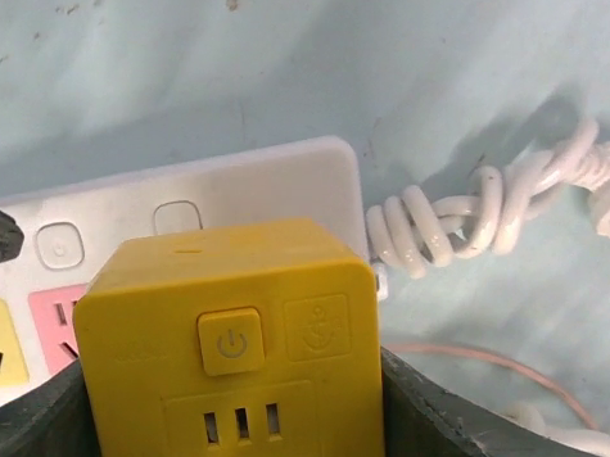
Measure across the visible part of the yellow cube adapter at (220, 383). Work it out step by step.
True size ≈ 5.6 cm
Opposite edges: (92, 402), (378, 360)
Size in the image = sqrt((378 - 92)^2 + (402 - 360)^2) = 289 px
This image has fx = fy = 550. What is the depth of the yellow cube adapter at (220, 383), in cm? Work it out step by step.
Depth = focal length * true size / size in the image = 550 * 5.6 / 289 = 10.7 cm
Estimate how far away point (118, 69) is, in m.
0.199
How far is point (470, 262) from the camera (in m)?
0.213
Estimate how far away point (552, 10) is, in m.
0.186
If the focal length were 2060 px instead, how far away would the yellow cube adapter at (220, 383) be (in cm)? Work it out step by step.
Depth = focal length * true size / size in the image = 2060 * 5.6 / 289 = 39.9 cm
